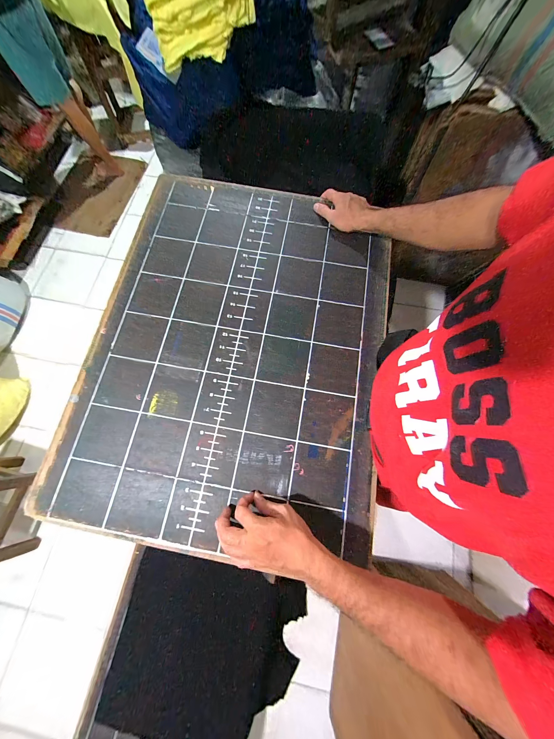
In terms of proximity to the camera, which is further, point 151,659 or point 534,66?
point 151,659

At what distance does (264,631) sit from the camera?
3.621ft

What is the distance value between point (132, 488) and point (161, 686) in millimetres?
1240

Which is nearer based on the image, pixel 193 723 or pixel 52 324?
pixel 193 723

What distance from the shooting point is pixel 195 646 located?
3.456 feet

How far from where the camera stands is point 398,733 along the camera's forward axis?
0.716 m

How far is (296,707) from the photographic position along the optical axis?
109.0 centimetres

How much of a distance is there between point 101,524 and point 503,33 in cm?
172.8

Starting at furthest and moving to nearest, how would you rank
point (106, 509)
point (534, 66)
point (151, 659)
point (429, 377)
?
point (151, 659)
point (534, 66)
point (106, 509)
point (429, 377)

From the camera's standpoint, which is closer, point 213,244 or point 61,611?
point 213,244

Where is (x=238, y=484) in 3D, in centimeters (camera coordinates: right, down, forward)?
(-6.7, 20.3, 41.4)

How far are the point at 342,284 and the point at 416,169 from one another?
1.129 m

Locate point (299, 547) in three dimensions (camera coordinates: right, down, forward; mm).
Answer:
(32, 245, 324)

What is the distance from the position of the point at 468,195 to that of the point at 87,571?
2.116 meters

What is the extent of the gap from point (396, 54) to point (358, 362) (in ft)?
5.112

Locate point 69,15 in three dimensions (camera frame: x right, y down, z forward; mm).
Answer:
(-1193, -2030, 1348)

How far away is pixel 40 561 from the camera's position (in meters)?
1.204

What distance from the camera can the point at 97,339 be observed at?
48.7cm

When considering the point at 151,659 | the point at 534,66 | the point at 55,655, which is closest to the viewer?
the point at 534,66

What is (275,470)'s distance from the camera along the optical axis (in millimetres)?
420

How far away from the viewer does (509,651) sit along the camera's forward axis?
0.693ft

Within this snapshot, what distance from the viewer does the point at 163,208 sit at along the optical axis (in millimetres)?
557

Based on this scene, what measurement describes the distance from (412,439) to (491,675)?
0.223 metres
